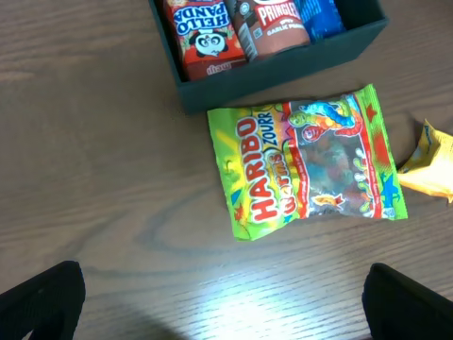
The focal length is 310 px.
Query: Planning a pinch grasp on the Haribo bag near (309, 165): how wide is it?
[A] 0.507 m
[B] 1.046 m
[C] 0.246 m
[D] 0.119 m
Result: [D]
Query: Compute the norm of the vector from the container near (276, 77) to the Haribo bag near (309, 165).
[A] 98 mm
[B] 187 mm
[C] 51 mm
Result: [A]
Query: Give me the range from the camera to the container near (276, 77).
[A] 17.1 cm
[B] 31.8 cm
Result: [B]
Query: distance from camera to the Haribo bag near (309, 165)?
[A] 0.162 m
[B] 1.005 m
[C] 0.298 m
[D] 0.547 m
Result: [C]
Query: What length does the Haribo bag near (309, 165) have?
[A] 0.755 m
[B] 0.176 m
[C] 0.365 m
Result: [B]
